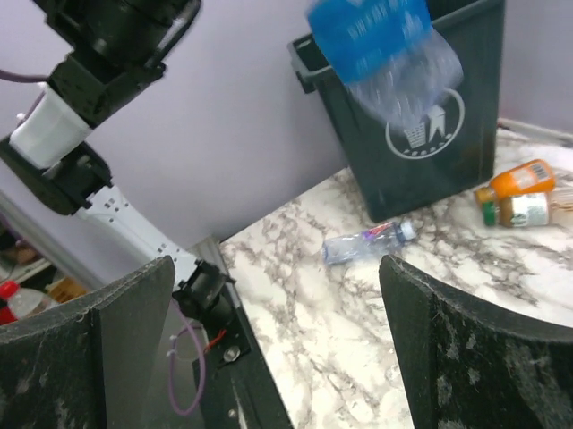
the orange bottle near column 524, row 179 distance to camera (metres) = 0.59
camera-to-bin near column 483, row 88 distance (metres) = 0.56
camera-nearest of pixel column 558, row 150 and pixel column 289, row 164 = pixel column 558, row 150
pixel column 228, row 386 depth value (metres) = 0.57
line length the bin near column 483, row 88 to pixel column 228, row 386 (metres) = 0.64
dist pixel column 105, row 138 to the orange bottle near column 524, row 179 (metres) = 0.80
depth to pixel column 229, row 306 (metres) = 0.68
